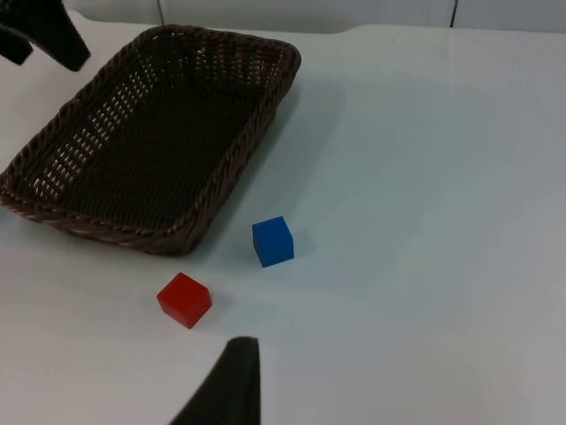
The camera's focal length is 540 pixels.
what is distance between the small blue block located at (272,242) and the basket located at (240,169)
3.6 inches
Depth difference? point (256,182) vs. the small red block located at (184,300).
4.7 inches
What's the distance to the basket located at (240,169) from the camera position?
20.3 inches
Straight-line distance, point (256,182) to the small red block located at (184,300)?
6.5 inches
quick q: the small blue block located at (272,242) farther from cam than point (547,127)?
No
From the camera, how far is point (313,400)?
15.7 inches
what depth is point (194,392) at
16.1 inches
